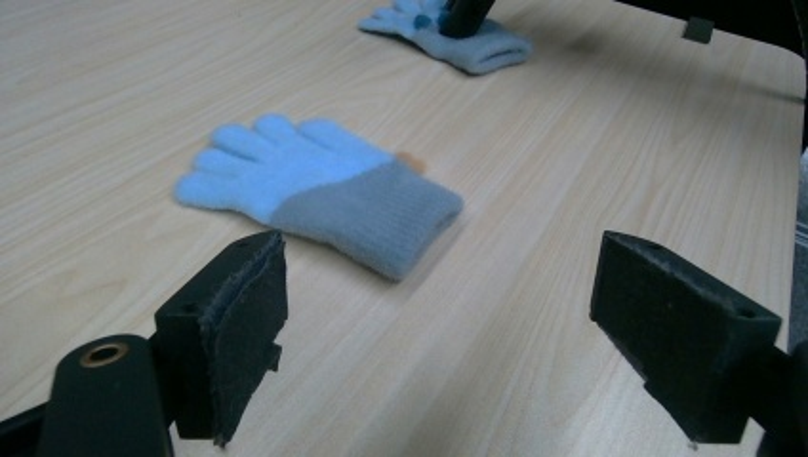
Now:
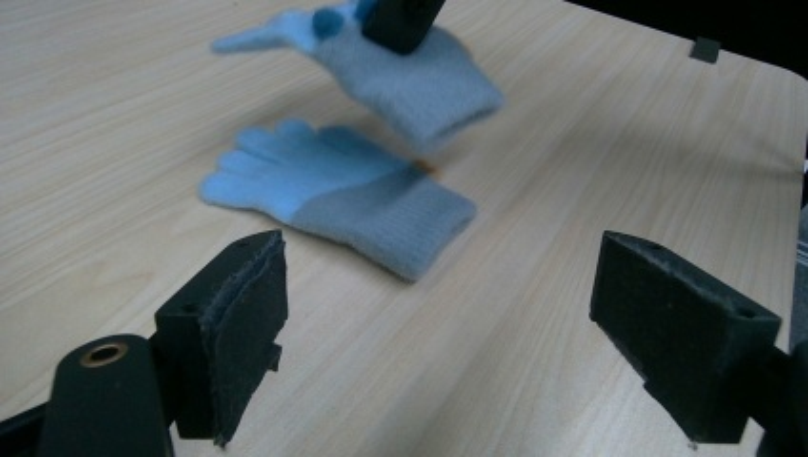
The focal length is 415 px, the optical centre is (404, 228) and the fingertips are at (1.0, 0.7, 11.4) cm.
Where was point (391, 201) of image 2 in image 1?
[373, 197]
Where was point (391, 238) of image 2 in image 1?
[374, 236]
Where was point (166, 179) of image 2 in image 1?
[140, 182]
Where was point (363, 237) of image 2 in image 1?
[344, 235]
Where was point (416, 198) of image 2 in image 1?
[400, 193]
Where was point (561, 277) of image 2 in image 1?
[552, 270]
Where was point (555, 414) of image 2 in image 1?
[547, 415]
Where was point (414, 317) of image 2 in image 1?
[400, 317]
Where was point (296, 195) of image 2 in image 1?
[275, 193]
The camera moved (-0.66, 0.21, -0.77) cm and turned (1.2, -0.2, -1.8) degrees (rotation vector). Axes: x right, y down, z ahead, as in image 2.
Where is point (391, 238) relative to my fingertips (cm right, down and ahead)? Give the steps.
Same point in image 1: (374, 236)
Lens distortion: small
Corrected for the turn = (374, 236) rotated by (-1.2, 0.2, 1.8) degrees = (375, 244)
Shift in x = 375 − 391 = -16 px
Pixels from centre = 375 − 404 = -29 px
Depth = (focal length × move right − pixels from centre × move ahead) ÷ shift = (415 × (-0.66) − (-29) × (-0.77)) ÷ (-16) = (-273.9 − 22.33) ÷ (-16) = -296.23 ÷ (-16) = 18.5 cm
Right of the camera = (x − centre x) × depth ÷ focal length = (391 − 404) × 18.5 ÷ 415 = -0.6 cm
Down from the camera = (y − centre y) × depth ÷ focal length = (238 − 228) × 18.5 ÷ 415 = 0.4 cm
From the fingertips = (right, down, depth) − fingertips = (-0.6, 0.4, 18.5) − (1.0, 0.7, 11.4) = (-1.6, -0.3, 7.1) cm
Between the fingers? no
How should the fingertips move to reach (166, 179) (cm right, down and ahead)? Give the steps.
Same point in image 1: (140, 182)
Lens distortion: small
Corrected for the turn = (140, 182) rotated by (-1.2, 0.2, 1.8) degrees = (144, 183)
Shift in x = 144 − 166 = -22 px
Pixels from centre = 144 − 404 = -260 px
Depth = (focal length × move right − pixels from centre × move ahead) ÷ shift = (415 × (-0.66) − (-260) × (-0.77)) ÷ (-22) = (-273.9 − 200.2) ÷ (-22) = -474.1 ÷ (-22) = 21.6 cm
Right of the camera = (x − centre x) × depth ÷ focal length = (166 − 404) × 21.6 ÷ 415 = -12.4 cm
Down from the camera = (y − centre y) × depth ÷ focal length = (179 − 228) × 21.6 ÷ 415 = -2.6 cm
From the fingertips = (right, down, depth) − fingertips = (-12.4, -2.6, 21.6) − (1.0, 0.7, 11.4) = (-13.4, -3.3, 10.2) cm
Between the fingers? no
